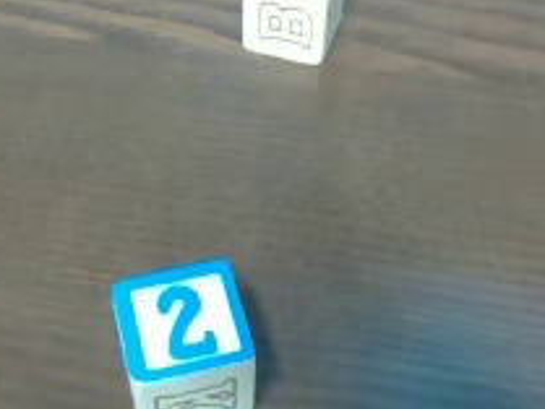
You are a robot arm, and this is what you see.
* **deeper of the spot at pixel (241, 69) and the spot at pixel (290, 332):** the spot at pixel (241, 69)
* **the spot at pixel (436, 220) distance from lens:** 26.3 cm
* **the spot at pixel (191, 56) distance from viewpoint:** 30.6 cm
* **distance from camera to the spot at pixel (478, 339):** 23.6 cm
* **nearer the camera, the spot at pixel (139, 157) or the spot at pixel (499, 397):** the spot at pixel (499, 397)
